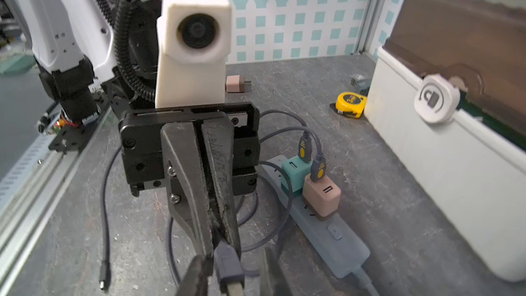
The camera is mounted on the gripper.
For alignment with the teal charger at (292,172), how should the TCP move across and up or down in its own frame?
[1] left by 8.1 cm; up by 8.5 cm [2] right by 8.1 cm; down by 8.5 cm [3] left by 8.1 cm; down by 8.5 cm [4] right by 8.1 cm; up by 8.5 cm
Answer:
[2]
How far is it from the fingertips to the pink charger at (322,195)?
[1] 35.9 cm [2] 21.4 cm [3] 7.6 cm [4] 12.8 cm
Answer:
[2]
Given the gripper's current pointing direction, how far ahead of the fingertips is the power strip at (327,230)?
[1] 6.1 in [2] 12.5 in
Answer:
[1]
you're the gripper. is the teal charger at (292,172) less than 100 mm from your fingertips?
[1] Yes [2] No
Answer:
[2]
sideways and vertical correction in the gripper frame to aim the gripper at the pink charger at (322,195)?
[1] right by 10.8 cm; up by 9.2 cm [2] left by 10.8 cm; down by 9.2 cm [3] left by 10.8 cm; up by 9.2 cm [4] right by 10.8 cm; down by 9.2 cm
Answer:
[4]
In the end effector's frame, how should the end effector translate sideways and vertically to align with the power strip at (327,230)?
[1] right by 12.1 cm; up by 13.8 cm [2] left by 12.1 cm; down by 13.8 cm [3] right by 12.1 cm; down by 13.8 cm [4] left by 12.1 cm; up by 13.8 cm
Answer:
[3]
